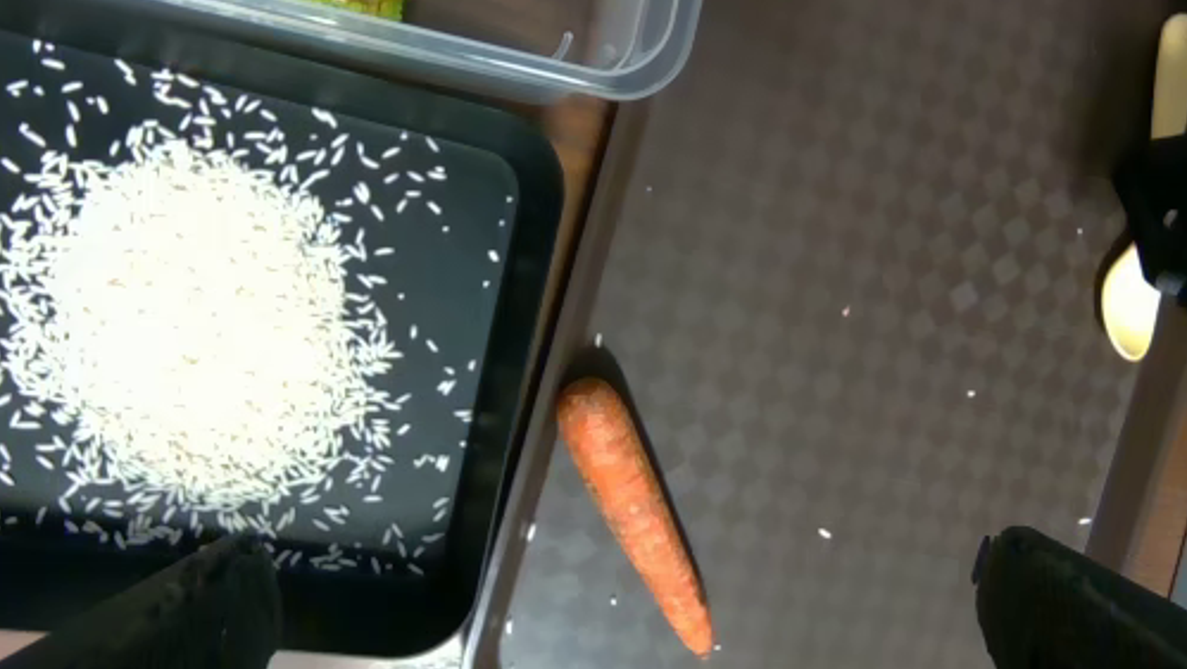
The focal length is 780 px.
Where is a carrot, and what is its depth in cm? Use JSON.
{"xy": [598, 427], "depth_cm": 28.6}
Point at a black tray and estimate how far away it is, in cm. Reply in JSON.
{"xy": [15, 579], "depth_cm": 25.2}
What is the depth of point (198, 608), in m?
0.082
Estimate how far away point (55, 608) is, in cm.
24.7
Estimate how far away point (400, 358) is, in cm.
28.8
